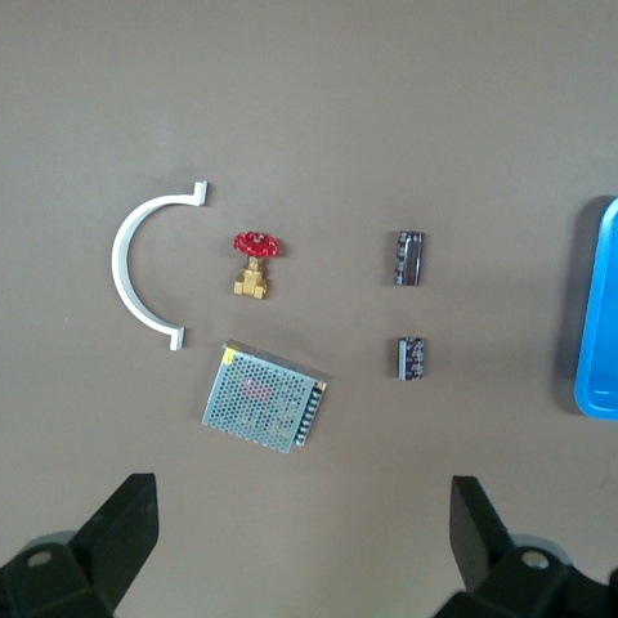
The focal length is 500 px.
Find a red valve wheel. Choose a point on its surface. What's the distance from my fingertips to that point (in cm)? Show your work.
Where the fingertips would meet: at (303, 503), depth ≈ 16.4 cm
Red valve wheel: at (251, 243), depth ≈ 55.9 cm
Ahead = object depth - fingertip depth = 55.9 - 16.4 = 39.5 cm
Right of the fingertips ≈ -8.3 cm
Down from the fingertips ≈ -14.1 cm
Distance = √(ahead² + right² + down²) = √(39.5² + (-8.3)² + (-14.1)²) = 42.8 cm
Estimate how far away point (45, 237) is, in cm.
59.6
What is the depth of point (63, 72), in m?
0.565
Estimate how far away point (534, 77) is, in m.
0.557
